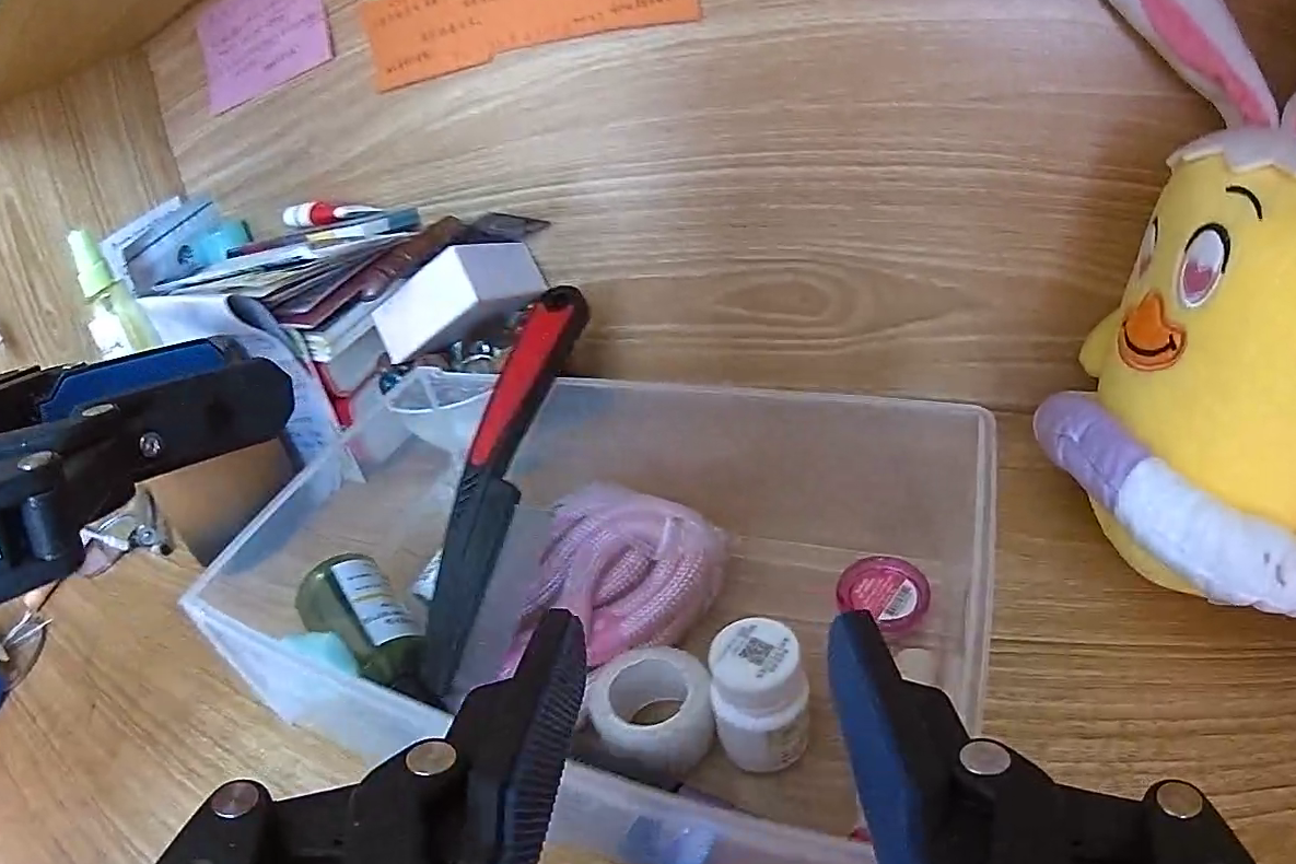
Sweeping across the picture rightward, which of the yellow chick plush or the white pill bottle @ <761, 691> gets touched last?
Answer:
the yellow chick plush
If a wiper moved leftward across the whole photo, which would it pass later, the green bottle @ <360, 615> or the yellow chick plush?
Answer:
the green bottle
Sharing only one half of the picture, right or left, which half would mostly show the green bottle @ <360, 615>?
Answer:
left
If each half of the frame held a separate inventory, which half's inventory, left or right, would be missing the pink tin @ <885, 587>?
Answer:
left
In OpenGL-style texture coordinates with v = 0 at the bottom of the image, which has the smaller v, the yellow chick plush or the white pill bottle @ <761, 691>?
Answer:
the white pill bottle
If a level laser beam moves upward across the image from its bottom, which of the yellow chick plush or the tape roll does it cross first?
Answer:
the tape roll
